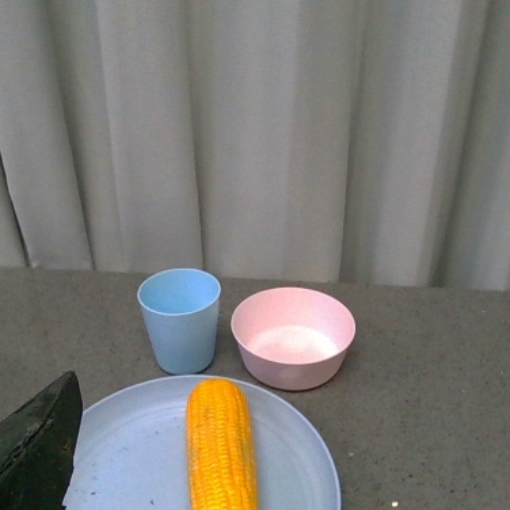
lateral/vertical alignment correction for the corn
(Unit: millimeters) Format: JSON Use signs: + is right and down. -> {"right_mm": -27, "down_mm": 241}
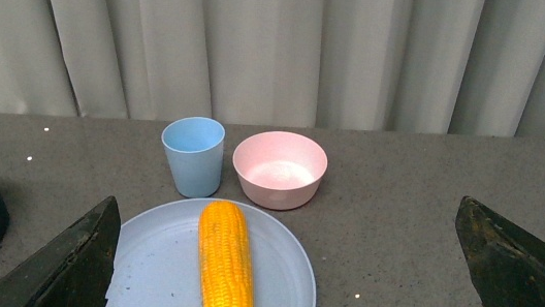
lateral/vertical alignment correction for the corn
(Unit: millimeters) Format: JSON Count right and down as positive. -> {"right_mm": -27, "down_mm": 241}
